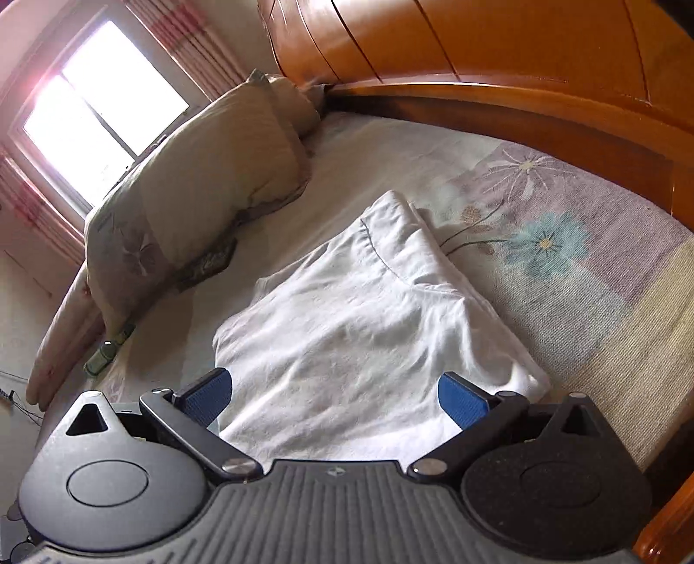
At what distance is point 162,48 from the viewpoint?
163.4cm

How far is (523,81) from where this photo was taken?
0.208 metres

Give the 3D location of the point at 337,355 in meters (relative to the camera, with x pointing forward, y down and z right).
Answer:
(0.225, 0.039, 0.001)

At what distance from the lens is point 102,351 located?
690mm

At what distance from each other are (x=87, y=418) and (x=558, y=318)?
0.743 ft

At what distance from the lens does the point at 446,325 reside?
175 mm

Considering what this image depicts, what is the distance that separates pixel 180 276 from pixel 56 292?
2.654 meters

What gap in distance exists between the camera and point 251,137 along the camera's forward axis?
0.557m

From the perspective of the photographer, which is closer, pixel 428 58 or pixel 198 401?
pixel 198 401

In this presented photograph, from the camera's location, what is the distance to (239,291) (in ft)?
1.478

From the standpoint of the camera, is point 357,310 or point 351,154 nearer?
point 357,310

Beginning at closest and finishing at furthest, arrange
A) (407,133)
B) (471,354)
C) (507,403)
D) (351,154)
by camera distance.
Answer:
1. (507,403)
2. (471,354)
3. (407,133)
4. (351,154)

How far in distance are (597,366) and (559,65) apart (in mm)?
230

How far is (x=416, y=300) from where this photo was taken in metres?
0.202

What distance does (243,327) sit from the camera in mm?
330

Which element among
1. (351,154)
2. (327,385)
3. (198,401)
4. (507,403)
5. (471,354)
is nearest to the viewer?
(507,403)

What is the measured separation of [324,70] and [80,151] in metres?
2.543

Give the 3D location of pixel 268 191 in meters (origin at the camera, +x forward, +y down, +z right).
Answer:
(0.563, -0.196, -0.122)

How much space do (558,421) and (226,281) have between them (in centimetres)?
50.2

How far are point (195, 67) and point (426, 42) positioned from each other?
7.387 ft

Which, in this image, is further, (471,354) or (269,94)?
(269,94)

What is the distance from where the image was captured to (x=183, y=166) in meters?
0.571

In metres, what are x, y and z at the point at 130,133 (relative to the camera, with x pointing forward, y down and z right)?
(2.023, -1.362, -1.692)
